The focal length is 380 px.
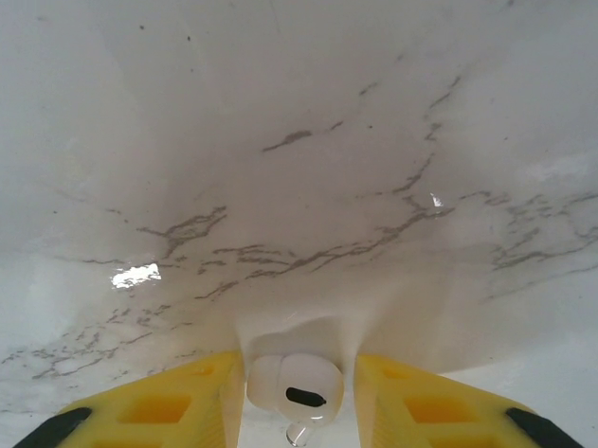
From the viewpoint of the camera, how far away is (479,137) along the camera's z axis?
6.3 cm

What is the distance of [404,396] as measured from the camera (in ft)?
0.223

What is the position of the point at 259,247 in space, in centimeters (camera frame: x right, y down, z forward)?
(-0.8, 0.5, 7.4)

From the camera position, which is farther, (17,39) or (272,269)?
(272,269)

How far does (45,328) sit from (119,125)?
0.055 m

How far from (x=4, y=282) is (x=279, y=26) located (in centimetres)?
7.7

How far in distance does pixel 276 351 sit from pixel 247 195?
0.135 ft

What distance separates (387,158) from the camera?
6.5 centimetres

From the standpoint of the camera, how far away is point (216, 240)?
0.073 m

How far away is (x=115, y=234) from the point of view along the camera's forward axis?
7.3 centimetres

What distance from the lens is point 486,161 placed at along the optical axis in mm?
65

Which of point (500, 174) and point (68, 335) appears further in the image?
point (68, 335)

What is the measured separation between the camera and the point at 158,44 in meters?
0.056

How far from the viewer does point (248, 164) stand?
65 mm

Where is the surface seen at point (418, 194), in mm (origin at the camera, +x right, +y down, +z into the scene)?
(22, -5, 68)

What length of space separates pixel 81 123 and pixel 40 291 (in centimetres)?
4.1

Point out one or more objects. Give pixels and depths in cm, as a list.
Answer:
- white earbud [296,384]: 8.1 cm

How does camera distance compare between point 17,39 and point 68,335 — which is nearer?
point 17,39
